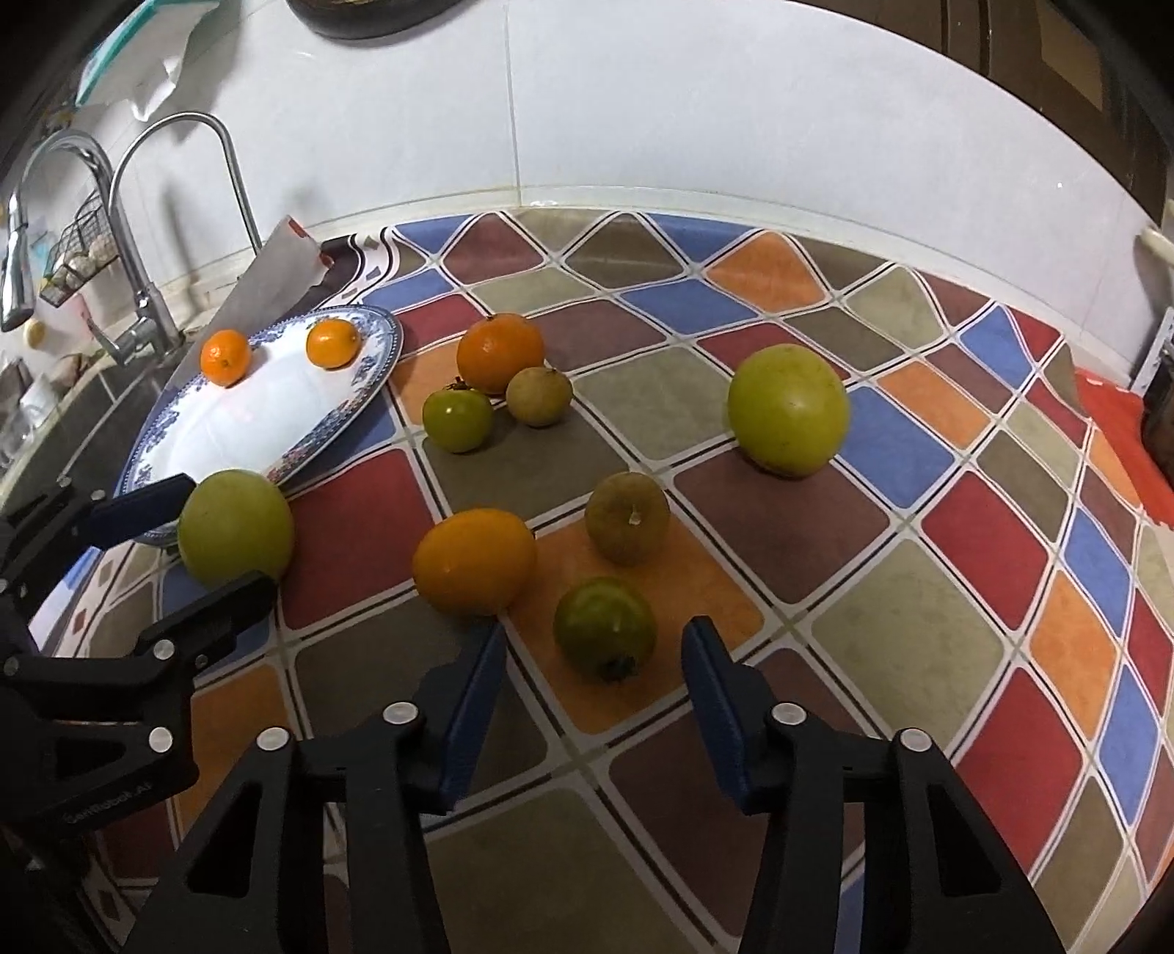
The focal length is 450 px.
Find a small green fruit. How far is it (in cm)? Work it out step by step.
Pixel: (604, 627)
Edge pixels: (577, 584), (634, 674)
Size in pixels = sqrt((634 - 577)**2 + (674 - 584)**2) = 107 px
True size ~ 2.9 cm
Distance = focal length * true size / size in pixels = 450 * 2.9 / 107 = 12.2 cm
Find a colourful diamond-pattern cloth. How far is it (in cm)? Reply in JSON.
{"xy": [843, 587], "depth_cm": 14.2}
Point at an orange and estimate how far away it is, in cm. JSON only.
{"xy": [473, 561], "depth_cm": 12.3}
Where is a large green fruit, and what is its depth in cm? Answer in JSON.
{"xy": [235, 525], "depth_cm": 11.6}
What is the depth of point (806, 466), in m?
0.157
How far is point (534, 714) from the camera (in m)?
0.119
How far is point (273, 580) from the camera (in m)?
0.122
